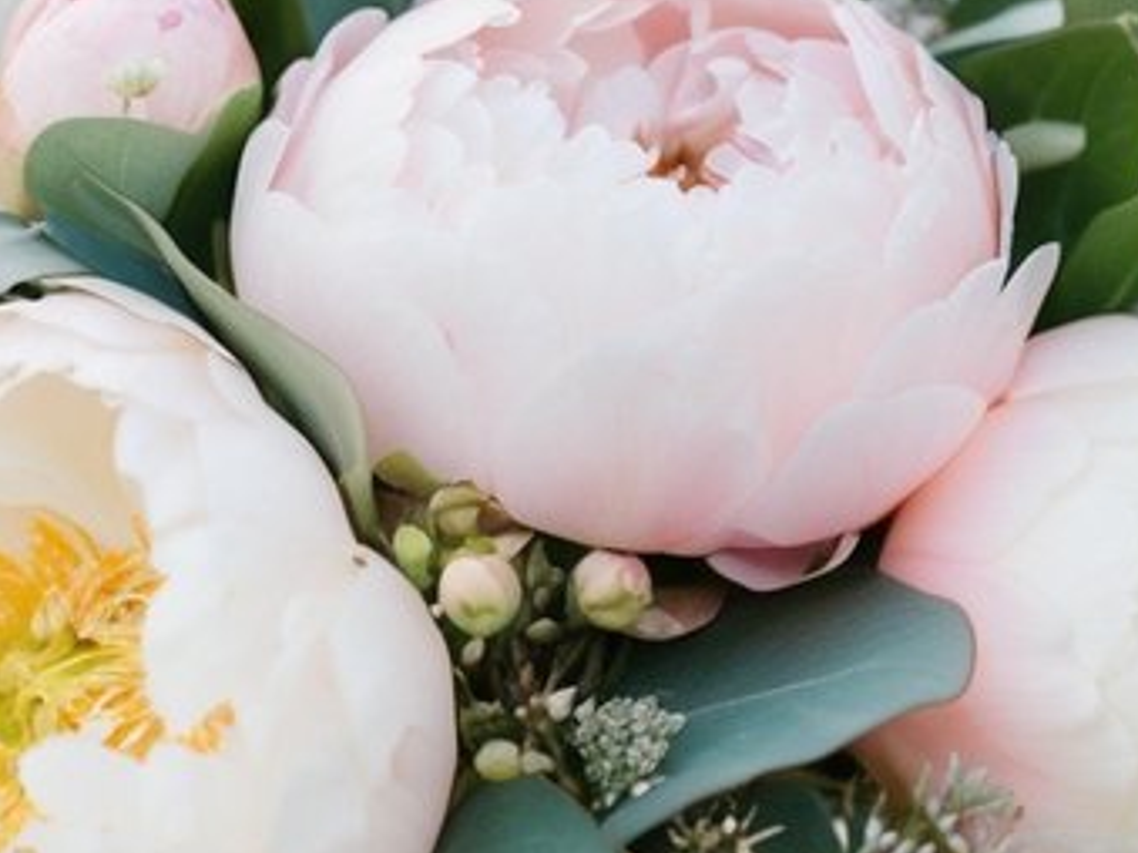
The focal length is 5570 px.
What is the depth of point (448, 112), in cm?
72.1
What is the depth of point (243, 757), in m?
0.687
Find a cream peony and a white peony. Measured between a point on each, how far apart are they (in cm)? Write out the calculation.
Cream peony: at (642, 246), depth ≈ 70.4 cm
White peony: at (62, 686), depth ≈ 71.2 cm
Gap across the image ≈ 9.3 cm
Depth gap = 71.2 − 70.4 = 0.8 cm
Total distance = √(gap across the image² + depth gap²) = √(9.3² + 0.8²) = 9.3 cm
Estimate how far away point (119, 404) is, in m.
0.704
